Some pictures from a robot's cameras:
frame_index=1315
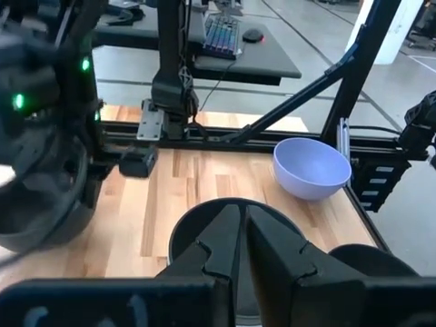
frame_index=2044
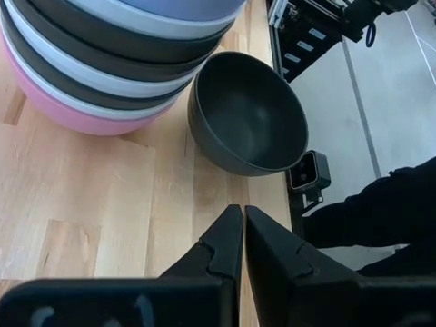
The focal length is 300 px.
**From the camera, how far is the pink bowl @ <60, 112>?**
Looks like 22.0 cm.

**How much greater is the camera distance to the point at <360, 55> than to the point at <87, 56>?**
237.6 cm.

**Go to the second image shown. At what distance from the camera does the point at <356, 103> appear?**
218.9 cm or so.

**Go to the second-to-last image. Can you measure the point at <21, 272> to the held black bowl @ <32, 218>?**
roughly 7.5 cm

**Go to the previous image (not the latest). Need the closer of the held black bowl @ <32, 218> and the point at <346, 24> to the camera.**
The held black bowl @ <32, 218> is the nearer one.

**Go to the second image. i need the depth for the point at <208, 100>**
35.2 cm.

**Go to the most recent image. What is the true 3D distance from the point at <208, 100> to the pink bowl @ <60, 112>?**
Just about 17.4 cm.

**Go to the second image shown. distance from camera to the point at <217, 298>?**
Estimated at 3.4 cm.

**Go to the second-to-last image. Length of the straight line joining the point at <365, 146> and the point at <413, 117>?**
It's about 13.2 cm.

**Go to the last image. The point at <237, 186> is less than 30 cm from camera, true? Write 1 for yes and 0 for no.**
0

